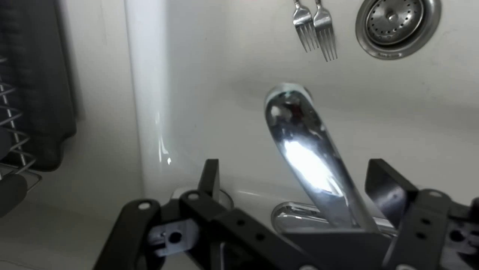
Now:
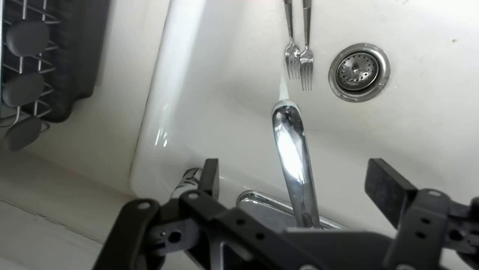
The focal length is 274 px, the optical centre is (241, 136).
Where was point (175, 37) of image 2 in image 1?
[142, 38]
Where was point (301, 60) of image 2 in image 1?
[316, 24]
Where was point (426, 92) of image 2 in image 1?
out of view
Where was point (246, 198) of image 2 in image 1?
[283, 213]
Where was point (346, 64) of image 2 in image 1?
[377, 13]
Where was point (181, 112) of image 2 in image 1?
[179, 127]
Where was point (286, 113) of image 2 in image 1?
[287, 105]
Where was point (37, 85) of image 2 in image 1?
[4, 137]
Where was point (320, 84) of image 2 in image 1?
[348, 48]
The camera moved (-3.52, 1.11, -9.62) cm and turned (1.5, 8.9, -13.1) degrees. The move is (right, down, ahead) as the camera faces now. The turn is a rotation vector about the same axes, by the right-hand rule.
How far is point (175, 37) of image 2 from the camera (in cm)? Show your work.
In image 1: (142, 38)
Lens distortion: small
Corrected for the turn = (142, 38) rotated by (-1.5, -8.9, 13.1) degrees = (119, 14)
Disparity in x = 119 - 175 = -56 px
Pixels from centre = 119 - 241 = -122 px
Depth = (focal length · move right - pixels from centre · move ahead) / disparity = (274 · (-3.52) - (-122) · (-9.62)) / (-56) = (-964.48 - 1173.64) / (-56) = -2138.12 / (-56) = 38.2 cm
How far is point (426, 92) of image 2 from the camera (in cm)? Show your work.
In image 1: out of view, so can't triangulate
Estimated depth ≈ 54.1 cm
